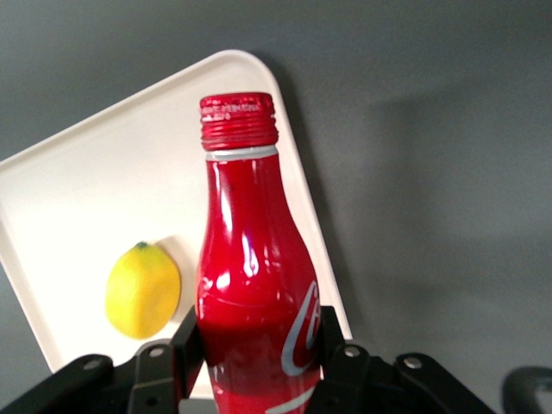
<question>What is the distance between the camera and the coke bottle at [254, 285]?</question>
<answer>Roughly 108 mm.</answer>
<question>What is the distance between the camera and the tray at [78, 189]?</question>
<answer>Roughly 306 mm.</answer>
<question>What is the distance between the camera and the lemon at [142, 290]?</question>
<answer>Roughly 252 mm.</answer>
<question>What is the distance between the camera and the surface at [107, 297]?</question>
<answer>Roughly 257 mm.</answer>
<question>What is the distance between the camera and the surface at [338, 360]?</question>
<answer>Roughly 101 mm.</answer>
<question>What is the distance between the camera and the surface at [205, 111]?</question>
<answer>Roughly 105 mm.</answer>
